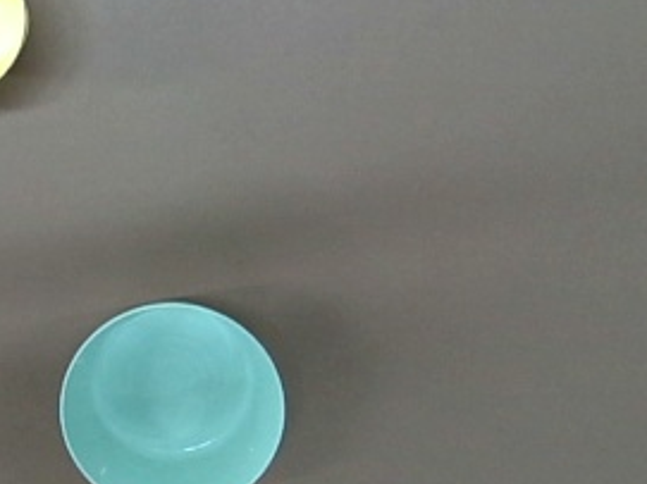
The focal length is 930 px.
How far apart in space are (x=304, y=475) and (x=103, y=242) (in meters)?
0.185

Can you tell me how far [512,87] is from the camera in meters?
0.527

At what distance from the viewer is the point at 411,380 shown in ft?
1.848

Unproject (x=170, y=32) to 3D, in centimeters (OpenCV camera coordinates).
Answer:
(-8.2, -11.4, 48.8)

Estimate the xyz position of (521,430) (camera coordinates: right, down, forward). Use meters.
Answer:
(0.113, 0.110, 0.582)

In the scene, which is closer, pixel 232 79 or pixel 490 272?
pixel 232 79

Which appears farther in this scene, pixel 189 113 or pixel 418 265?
pixel 418 265

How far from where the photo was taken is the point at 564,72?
53.0cm

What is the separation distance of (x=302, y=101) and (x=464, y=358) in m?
0.179

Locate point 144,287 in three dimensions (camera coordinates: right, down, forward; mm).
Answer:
(-102, 26, 521)

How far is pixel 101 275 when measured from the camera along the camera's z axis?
0.515 meters

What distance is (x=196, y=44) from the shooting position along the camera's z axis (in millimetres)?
492

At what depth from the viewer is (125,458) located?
0.529 meters

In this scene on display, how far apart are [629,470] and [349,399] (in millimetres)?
174

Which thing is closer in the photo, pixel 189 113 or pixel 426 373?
pixel 189 113

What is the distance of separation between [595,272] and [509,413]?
9.6 cm

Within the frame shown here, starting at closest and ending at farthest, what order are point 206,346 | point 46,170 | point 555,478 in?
1. point 46,170
2. point 206,346
3. point 555,478

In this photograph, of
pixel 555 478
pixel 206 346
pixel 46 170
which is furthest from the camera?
pixel 555 478

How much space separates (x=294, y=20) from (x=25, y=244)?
0.638 feet

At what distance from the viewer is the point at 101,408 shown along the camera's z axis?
0.533 metres

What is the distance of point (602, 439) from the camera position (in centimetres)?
59.2

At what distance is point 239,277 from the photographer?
1.738ft

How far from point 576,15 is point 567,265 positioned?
0.462 ft
